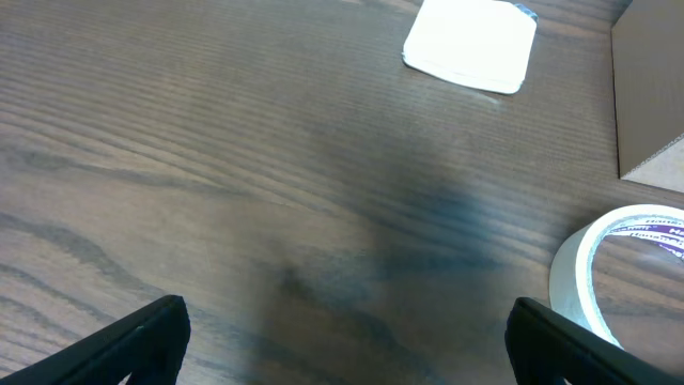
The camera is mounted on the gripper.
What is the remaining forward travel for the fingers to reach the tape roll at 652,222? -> 0.076 m
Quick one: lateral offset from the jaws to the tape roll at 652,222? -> Right by 0.153 m
